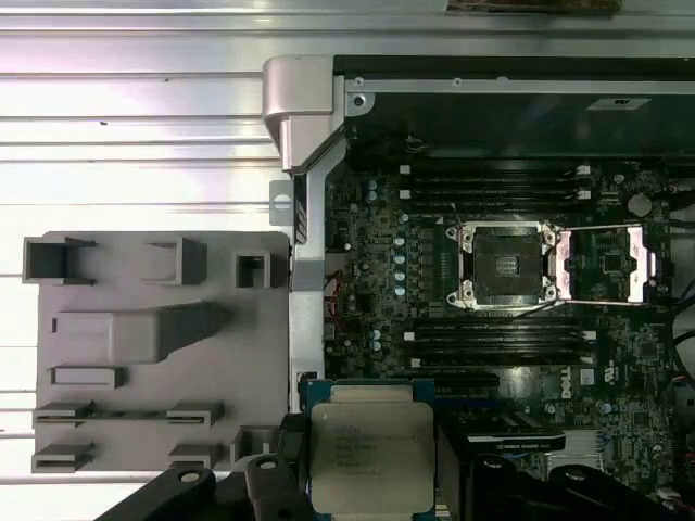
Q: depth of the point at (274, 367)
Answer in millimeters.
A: 373 millimeters
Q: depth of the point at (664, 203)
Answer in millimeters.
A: 368 millimeters
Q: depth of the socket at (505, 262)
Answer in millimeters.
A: 363 millimeters
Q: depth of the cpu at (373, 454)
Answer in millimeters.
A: 143 millimeters
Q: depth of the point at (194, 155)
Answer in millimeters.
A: 384 millimeters
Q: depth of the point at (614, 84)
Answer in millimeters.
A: 219 millimeters
